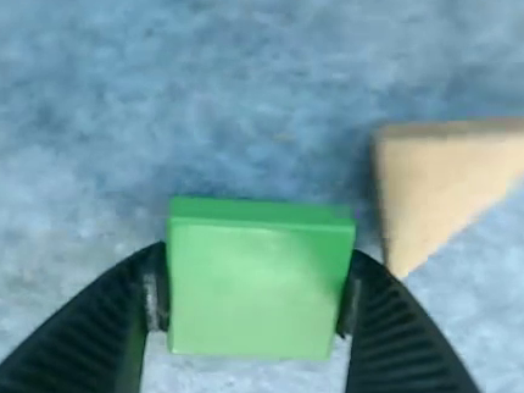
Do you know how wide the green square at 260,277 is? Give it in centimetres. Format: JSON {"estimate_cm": 3.5}
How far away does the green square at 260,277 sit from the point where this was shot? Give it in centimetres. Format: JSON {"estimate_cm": 11.0}
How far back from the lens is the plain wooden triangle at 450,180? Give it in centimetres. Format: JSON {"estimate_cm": 10.9}
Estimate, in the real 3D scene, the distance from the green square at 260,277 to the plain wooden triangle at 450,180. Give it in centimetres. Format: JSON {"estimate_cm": 4.2}
